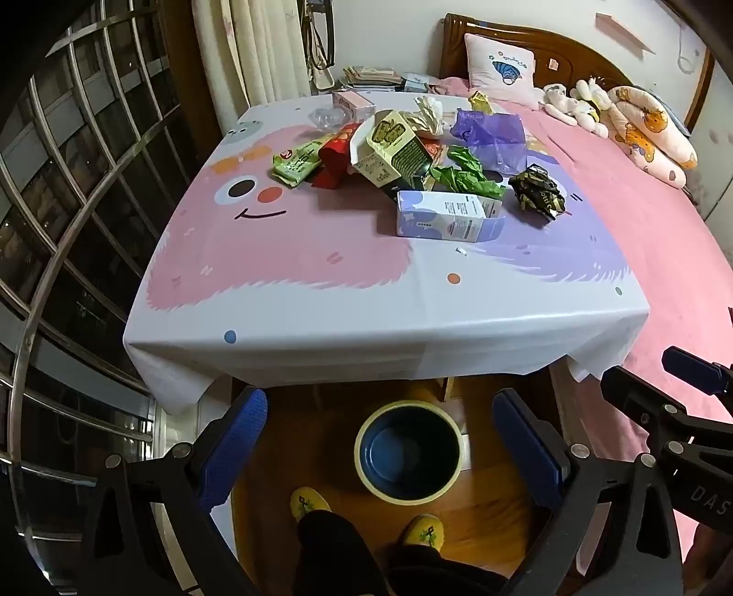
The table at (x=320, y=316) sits 23.9 centimetres from the camera.
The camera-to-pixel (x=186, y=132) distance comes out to 59.2 centimetres.
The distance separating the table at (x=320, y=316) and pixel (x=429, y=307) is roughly 9.5 centimetres.
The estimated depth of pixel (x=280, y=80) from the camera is 64.9 centimetres.
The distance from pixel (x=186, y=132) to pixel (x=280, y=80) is 35.0 centimetres.
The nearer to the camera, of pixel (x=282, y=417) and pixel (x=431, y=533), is pixel (x=431, y=533).
